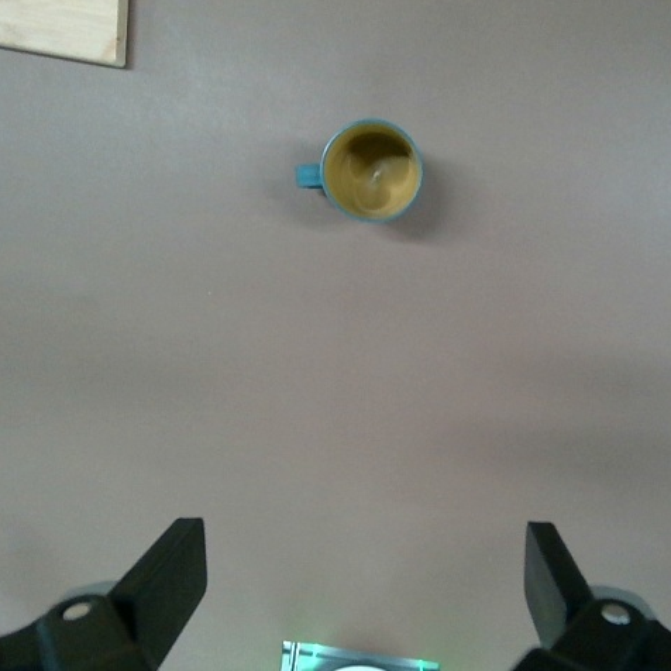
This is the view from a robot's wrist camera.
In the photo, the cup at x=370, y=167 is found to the left of the gripper.
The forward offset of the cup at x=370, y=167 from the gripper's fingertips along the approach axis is 390 mm.
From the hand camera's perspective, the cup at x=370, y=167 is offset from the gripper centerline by 179 mm up.
